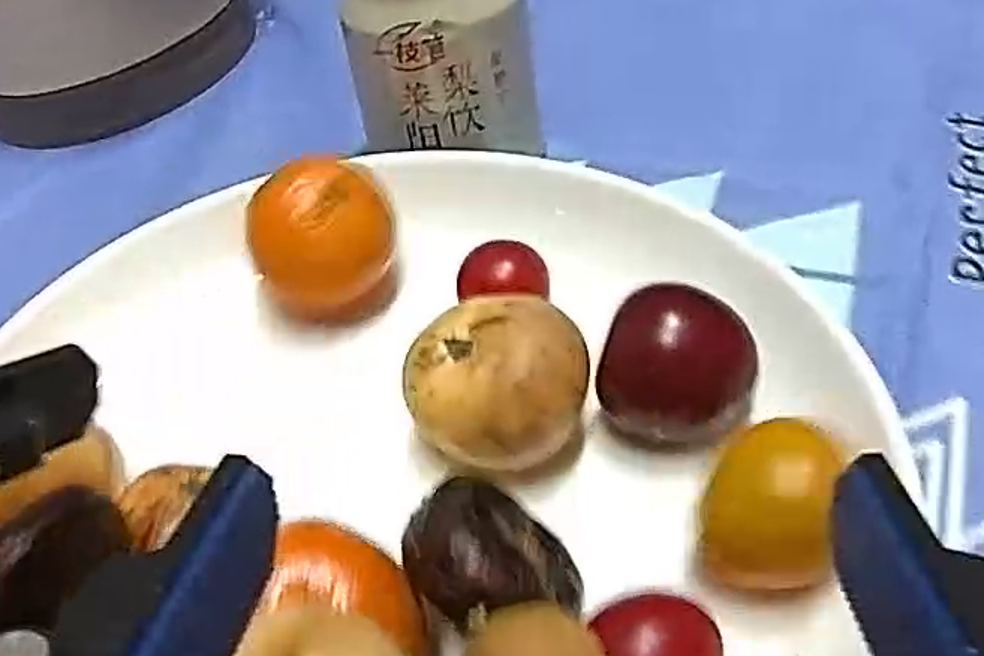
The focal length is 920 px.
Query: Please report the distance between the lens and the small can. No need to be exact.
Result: 28 cm.
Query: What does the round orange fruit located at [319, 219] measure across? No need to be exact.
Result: 4 cm.
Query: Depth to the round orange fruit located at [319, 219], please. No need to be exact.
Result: 26 cm.
